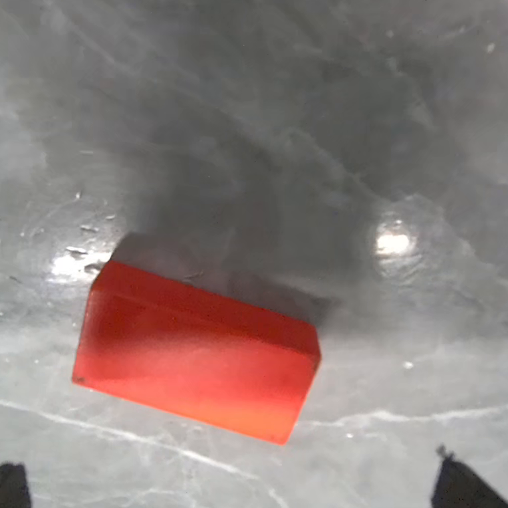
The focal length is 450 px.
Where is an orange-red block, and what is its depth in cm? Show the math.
Location: (188, 352)
Edge pixels: (84, 319), (308, 390)
Apparent span = √((308 − 84)² + (390 − 319)²) = 235 px
Actual span ≈ 5.9 cm
Depth = focal length × actual span ÷ apparent span = 450 × 5.9 ÷ 235 = 11.3 cm
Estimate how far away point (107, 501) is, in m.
0.154
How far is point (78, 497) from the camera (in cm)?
15.5
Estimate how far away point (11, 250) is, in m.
0.122
